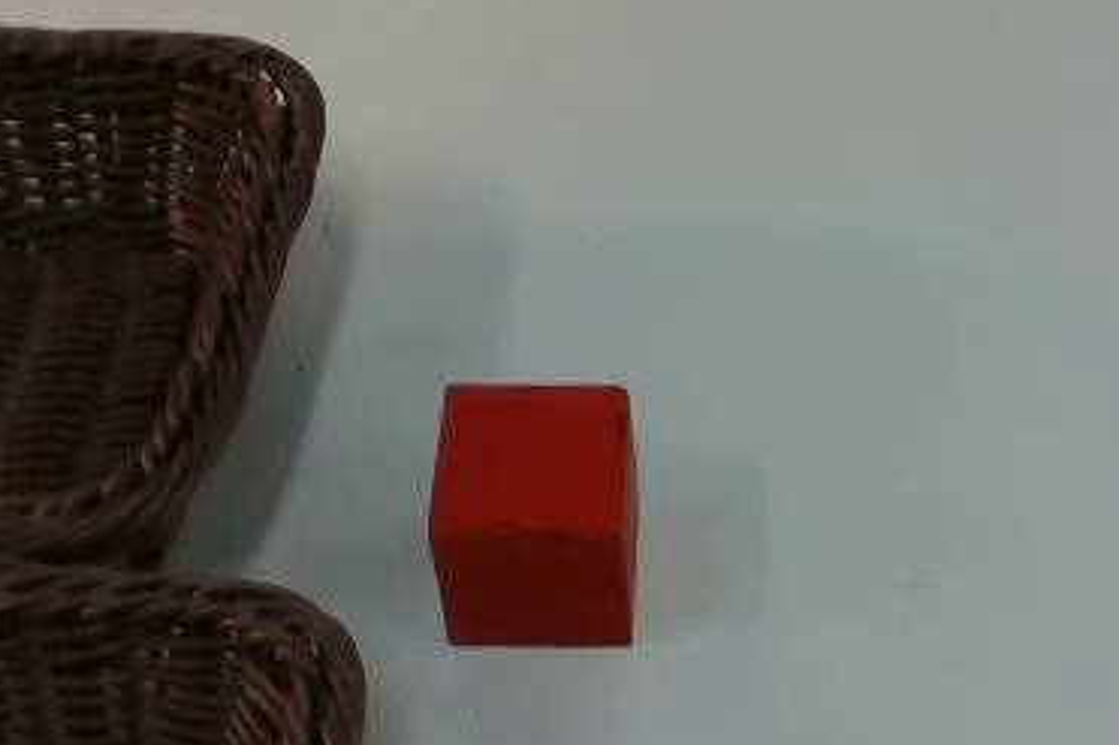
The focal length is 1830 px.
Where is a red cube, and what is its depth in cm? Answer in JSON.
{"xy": [532, 508], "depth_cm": 44.8}
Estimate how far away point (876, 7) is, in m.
0.67
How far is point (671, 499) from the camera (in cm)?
51.5
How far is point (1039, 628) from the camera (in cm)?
48.6
